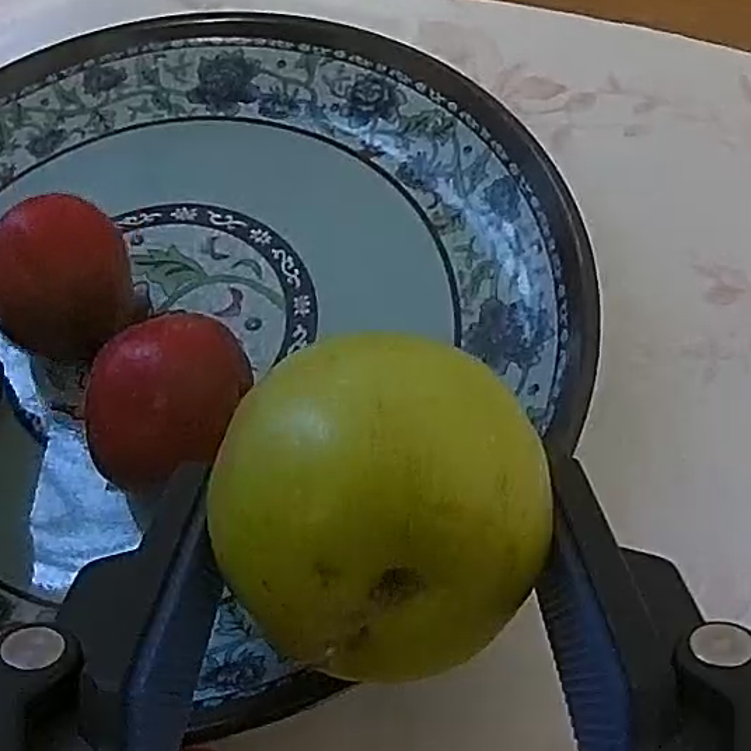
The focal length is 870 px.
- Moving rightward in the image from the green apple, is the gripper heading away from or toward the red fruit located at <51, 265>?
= away from
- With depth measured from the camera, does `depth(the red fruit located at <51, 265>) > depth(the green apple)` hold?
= yes
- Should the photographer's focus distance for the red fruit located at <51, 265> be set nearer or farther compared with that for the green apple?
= farther
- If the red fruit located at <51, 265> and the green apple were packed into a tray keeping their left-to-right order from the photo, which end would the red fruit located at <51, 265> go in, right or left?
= left
